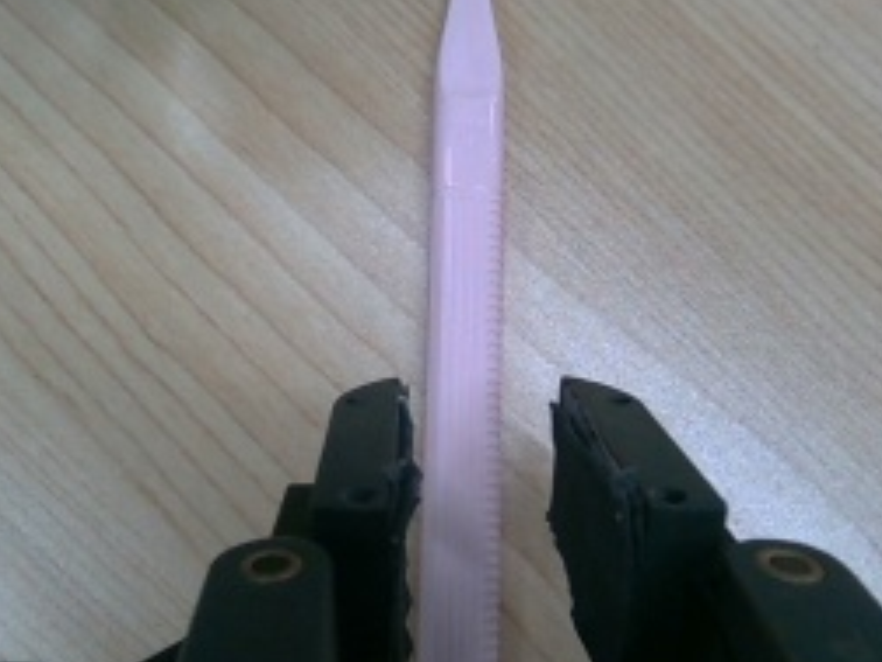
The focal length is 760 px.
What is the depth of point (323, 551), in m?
0.070
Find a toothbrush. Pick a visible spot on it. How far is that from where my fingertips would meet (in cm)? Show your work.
Where the fingertips would meet: at (475, 442), depth ≈ 11.2 cm
Toothbrush: at (460, 460), depth ≈ 12.9 cm
Ahead = object depth − fingertip depth = 12.9 − 11.2 = 1.7 cm
Right of the fingertips ≈ -0.1 cm
Down from the fingertips ≈ 0.4 cm
Total distance = √(ahead² + right² + down²) = √(1.7² + (-0.1)² + 0.4²) = 1.7 cm
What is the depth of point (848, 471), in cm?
12.3
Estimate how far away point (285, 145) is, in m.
0.142
